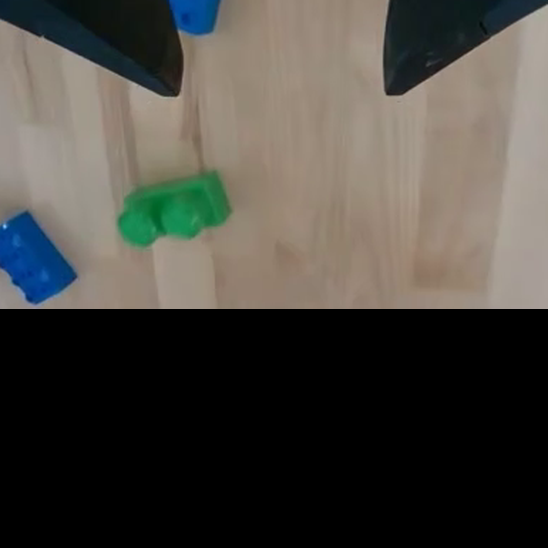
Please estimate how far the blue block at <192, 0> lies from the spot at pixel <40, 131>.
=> 0.159 m
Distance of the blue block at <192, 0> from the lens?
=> 0.255 m
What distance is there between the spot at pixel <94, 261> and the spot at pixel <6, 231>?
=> 0.063 m
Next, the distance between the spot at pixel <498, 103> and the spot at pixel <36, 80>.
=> 0.294 m
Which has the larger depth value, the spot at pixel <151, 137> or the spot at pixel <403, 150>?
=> The spot at pixel <151, 137>
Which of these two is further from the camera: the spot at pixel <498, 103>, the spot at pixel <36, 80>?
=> The spot at pixel <36, 80>
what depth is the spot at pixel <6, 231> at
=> 0.352 m
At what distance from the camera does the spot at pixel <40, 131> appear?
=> 0.338 m
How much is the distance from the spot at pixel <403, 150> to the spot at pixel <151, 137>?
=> 0.163 m
